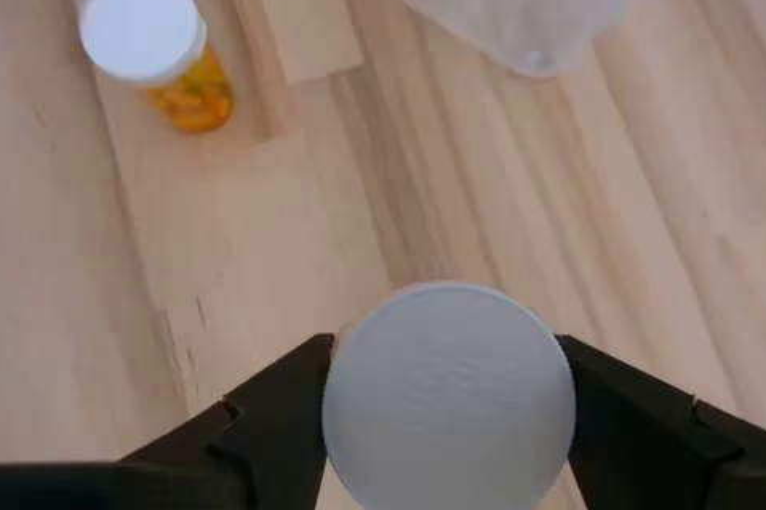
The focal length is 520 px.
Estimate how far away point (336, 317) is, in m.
0.251
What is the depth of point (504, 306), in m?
0.090
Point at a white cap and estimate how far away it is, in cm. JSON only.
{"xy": [141, 23], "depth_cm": 20.0}
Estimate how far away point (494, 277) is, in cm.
25.7
